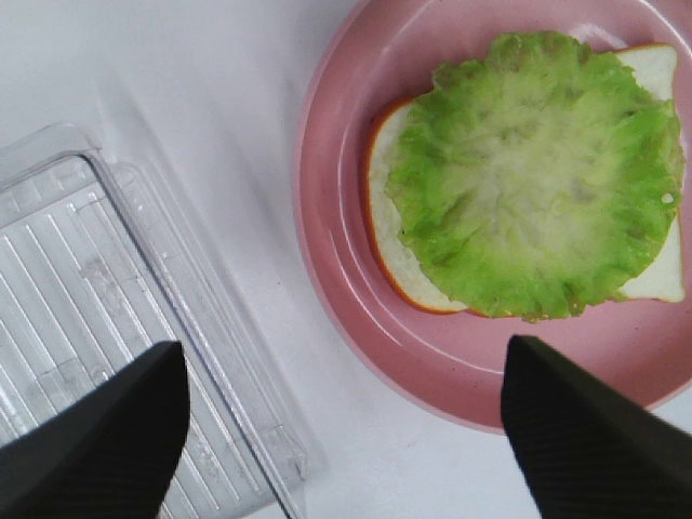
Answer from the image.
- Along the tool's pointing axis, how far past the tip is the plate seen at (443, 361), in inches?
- approximately 4.3 in
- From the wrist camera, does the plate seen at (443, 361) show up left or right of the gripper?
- right
